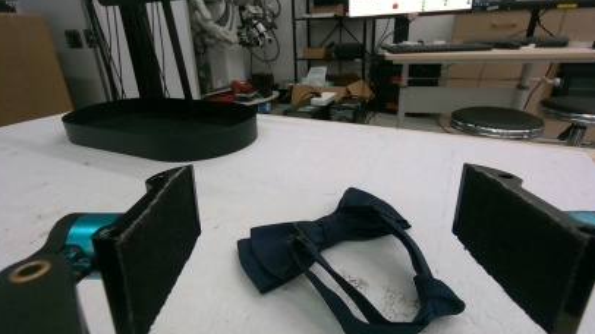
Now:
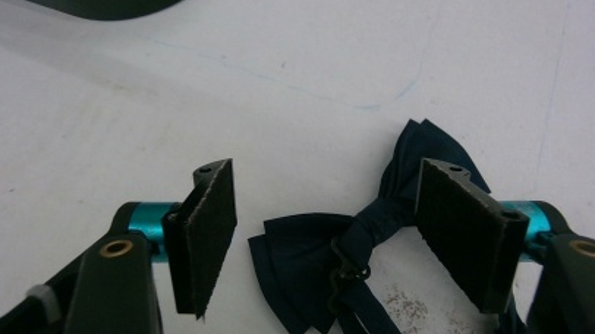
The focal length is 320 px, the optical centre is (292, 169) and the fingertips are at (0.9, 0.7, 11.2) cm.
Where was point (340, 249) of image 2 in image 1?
[299, 227]
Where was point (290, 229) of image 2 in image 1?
[269, 231]
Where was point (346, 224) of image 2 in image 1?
[307, 222]
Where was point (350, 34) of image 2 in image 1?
[321, 168]
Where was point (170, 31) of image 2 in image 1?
[211, 166]
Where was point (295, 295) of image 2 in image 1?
[266, 263]
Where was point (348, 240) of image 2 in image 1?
[305, 225]
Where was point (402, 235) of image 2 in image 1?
[349, 245]
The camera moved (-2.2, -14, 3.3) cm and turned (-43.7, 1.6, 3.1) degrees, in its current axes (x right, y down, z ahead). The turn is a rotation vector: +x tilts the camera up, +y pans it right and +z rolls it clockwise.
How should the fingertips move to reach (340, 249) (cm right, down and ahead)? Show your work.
Same point in image 1: (299, 227)
Lens distortion: small
Corrected for the turn = (299, 227) rotated by (43.7, -1.6, -3.1) degrees = (286, -42)
Shift in y = -42 - 249 = -291 px
Pixels from centre = -42 - 169 = -211 px
Depth = (focal length · move down - pixels from centre · move ahead) / shift = (320 · (-14) - (-211) · 3.3) / (-291) = (-4480 - (-696.3)) / (-291) = -3783.7 / (-291) = 13.0 cm
Right of the camera = (x - centre x) · depth / focal length = (340 - 292) · 13.0 / 320 = 1.9 cm
Down from the camera = (y - centre y) · depth / focal length = (249 - 169) · 13.0 / 320 = 3.2 cm
Offset = (right, down, depth) - fingertips = (1.9, 3.2, 13.0) - (0.9, 0.7, 11.2) = (1.0, 2.5, 1.8) cm
Between the fingers? no
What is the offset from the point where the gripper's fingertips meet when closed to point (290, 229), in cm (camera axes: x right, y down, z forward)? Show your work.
Same point in image 1: (269, 231)
Lens distortion: small
Corrected for the turn = (269, 231) rotated by (43.7, -1.6, -3.1) degrees = (251, -35)
Shift in y = -35 - 229 = -264 px
Pixels from centre = -35 - 169 = -204 px
Depth = (focal length · move down - pixels from centre · move ahead) / shift = (320 · (-14) - (-204) · 3.3) / (-264) = (-4480 - (-673.2)) / (-264) = -3806.8 / (-264) = 14.4 cm
Right of the camera = (x - centre x) · depth / focal length = (290 - 292) · 14.4 / 320 = -0.1 cm
Down from the camera = (y - centre y) · depth / focal length = (229 - 169) · 14.4 / 320 = 2.7 cm
Offset = (right, down, depth) - fingertips = (-0.1, 2.7, 14.4) - (0.9, 0.7, 11.2) = (-1.0, 2.0, 3.2) cm
Between the fingers? no
